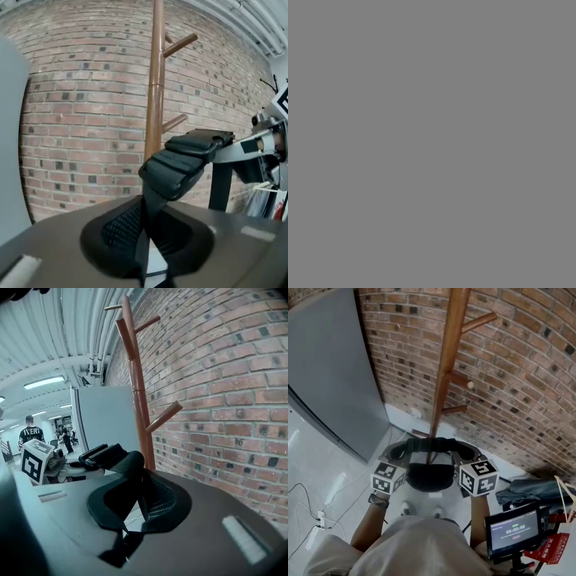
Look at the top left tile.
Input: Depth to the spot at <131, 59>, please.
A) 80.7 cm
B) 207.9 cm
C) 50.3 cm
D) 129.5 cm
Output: C)
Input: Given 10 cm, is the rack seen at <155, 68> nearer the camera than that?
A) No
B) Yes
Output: A)
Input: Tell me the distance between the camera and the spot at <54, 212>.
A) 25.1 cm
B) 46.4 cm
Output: B)
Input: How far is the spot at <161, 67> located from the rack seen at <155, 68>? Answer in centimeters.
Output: 1.4 cm
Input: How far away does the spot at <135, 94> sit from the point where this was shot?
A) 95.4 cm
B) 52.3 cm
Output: B)
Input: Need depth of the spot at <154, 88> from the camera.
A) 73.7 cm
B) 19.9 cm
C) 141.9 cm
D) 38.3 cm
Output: B)
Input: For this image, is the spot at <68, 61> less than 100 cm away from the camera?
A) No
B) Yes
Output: B)
